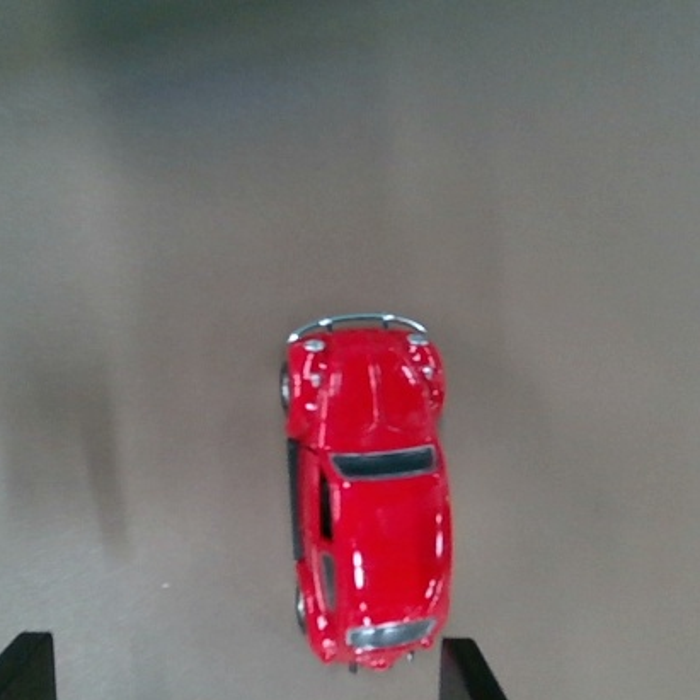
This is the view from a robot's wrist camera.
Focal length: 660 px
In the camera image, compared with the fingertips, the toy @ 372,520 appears higher.
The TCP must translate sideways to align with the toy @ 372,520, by 2.9 centimeters right.
